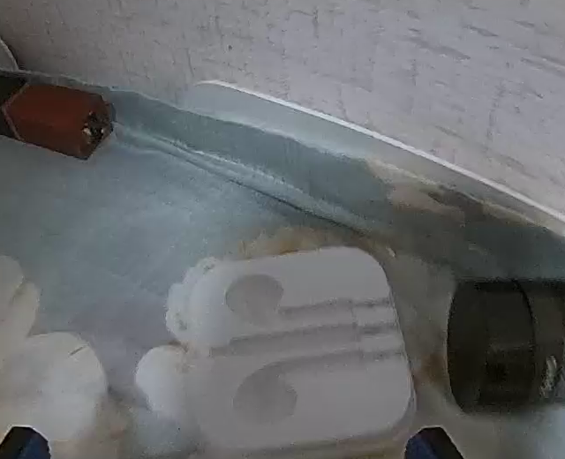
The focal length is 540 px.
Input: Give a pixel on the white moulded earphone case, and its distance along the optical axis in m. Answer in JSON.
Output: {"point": [295, 371], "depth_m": 0.15}
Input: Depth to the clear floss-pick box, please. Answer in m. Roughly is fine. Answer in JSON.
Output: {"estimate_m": null}
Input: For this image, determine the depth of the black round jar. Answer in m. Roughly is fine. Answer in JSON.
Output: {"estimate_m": 0.12}
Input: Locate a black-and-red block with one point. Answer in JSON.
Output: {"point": [39, 115]}
